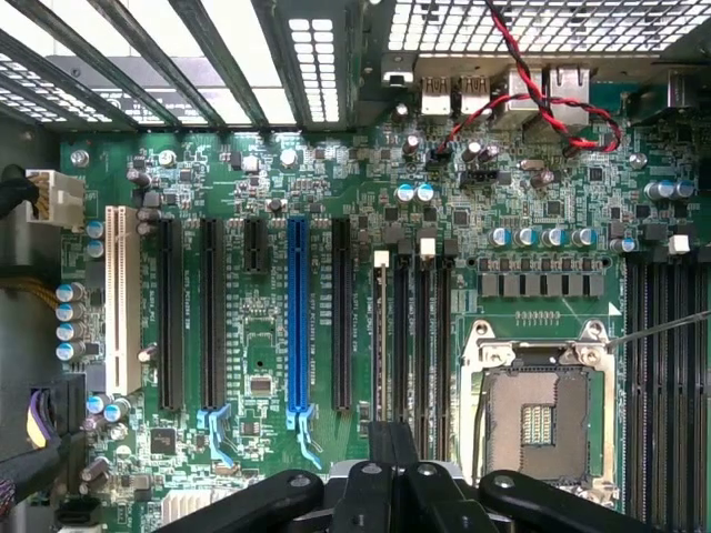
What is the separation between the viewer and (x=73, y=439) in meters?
0.198

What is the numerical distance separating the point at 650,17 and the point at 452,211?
0.102 m

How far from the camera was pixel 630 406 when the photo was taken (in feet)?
0.700

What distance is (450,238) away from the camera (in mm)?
213

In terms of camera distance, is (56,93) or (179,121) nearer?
(56,93)

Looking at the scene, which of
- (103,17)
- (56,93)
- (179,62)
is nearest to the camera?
(103,17)

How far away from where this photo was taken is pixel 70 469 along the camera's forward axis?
19.8cm

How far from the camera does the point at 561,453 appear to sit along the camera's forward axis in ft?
0.696

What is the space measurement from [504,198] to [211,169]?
0.143 meters

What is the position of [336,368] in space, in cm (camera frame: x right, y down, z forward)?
(-0.9, 4.6, 20.7)

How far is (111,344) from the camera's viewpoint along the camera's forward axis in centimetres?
19.6

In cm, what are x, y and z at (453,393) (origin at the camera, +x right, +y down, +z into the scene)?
(4.8, 6.0, 21.3)

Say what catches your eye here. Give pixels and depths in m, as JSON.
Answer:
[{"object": "socket", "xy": [540, 416], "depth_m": 0.213}, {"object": "pale-edged strip", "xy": [380, 333], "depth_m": 0.210}]

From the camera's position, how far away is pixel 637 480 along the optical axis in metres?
0.212

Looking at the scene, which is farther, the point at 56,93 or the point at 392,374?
the point at 392,374

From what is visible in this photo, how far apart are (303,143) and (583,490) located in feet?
0.712

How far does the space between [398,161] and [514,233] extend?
67 mm

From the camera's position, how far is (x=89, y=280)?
206mm
